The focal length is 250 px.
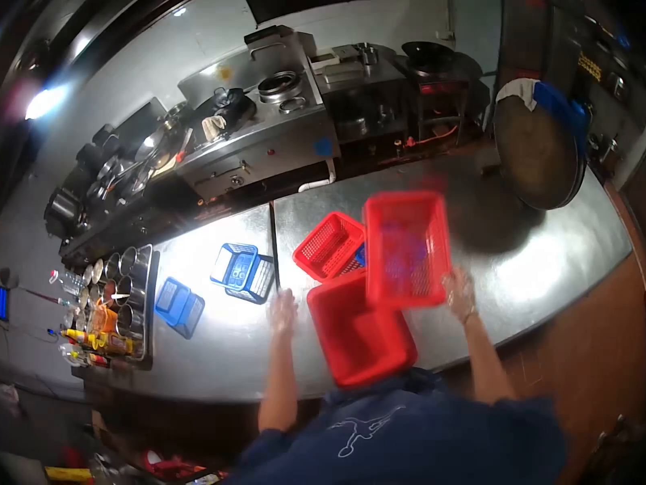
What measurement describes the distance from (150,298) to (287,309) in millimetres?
851

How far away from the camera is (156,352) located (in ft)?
2.751

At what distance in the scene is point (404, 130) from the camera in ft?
5.885

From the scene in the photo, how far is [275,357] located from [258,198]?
1.698 metres

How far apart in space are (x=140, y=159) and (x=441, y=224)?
1961 millimetres

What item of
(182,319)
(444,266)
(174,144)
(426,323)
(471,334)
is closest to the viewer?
(471,334)

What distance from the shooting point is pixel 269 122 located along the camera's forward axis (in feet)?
4.840

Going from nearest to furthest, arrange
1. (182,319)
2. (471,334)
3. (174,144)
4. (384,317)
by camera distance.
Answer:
(471,334)
(384,317)
(182,319)
(174,144)

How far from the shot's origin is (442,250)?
512 mm

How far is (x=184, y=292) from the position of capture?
2.953 ft

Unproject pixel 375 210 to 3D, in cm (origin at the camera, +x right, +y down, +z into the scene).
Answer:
(12.8, -7.9, 59.4)

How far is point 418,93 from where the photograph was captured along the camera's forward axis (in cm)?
151.3

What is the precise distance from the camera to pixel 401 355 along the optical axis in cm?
53.1

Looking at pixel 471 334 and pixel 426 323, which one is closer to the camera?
pixel 471 334

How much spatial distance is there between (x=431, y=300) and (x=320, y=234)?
0.436 meters

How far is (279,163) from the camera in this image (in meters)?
1.688

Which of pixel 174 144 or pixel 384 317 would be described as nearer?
pixel 384 317

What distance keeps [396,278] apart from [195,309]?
77.2cm

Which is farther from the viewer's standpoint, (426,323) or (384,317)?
(426,323)

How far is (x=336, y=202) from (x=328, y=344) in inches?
22.39

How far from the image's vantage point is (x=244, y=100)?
168.1 cm

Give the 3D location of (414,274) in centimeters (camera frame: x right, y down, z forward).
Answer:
(23.0, 8.0, 58.9)

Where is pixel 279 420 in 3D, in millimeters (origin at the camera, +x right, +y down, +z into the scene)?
(-84, 351, 392)
